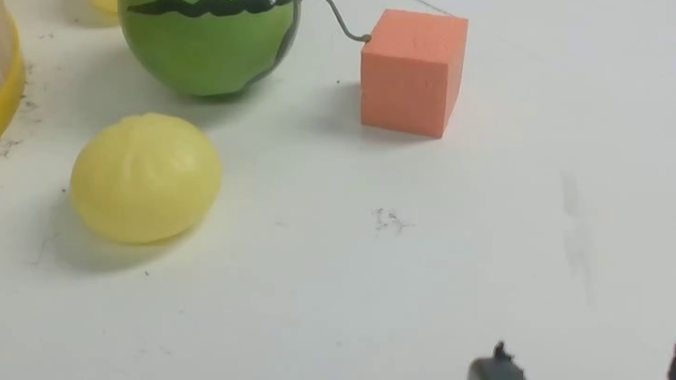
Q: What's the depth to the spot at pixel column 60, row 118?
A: roughly 369 mm
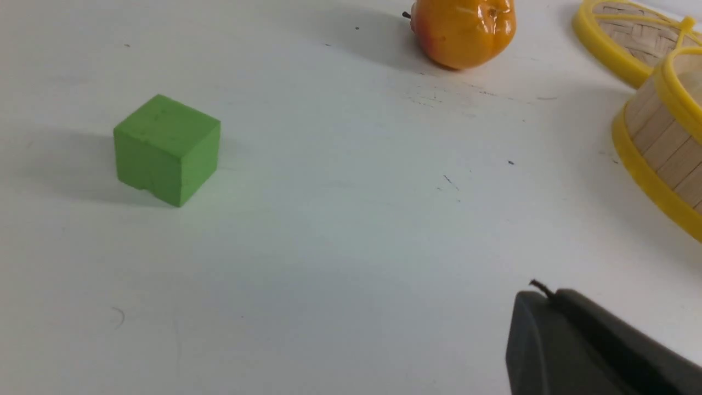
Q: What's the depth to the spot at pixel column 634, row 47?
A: roughly 550 mm
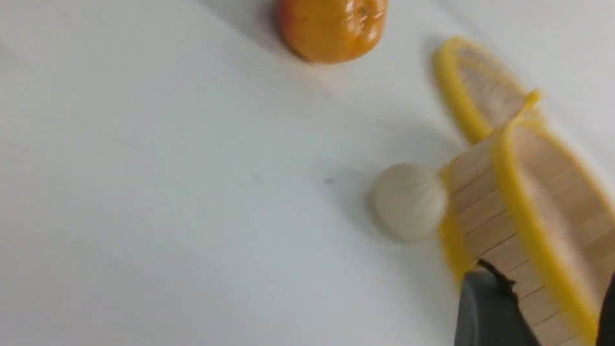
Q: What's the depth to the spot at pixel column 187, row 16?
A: roughly 373 mm
